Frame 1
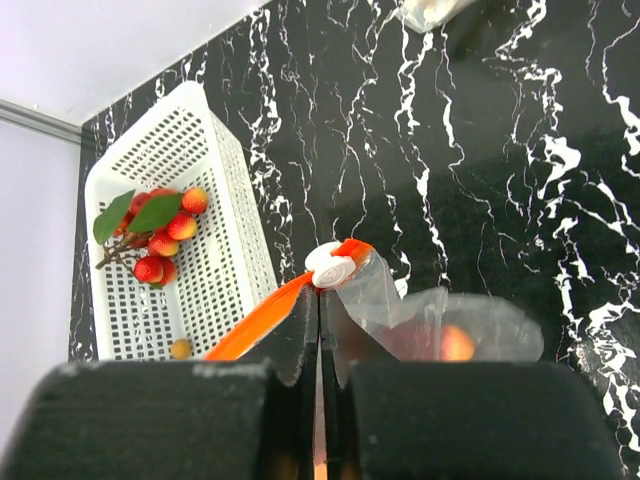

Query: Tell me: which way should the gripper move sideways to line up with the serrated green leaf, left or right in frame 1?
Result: Left.
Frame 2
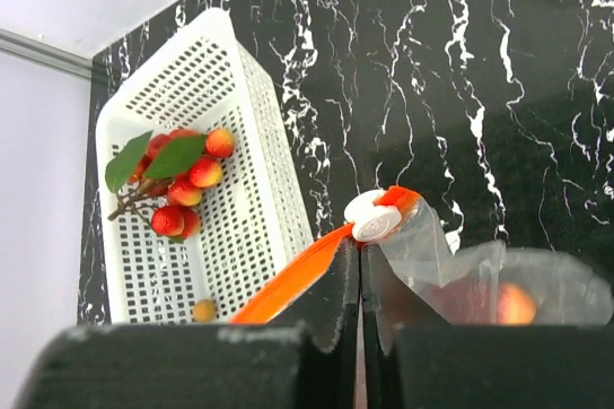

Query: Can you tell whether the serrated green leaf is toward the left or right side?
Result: Left.
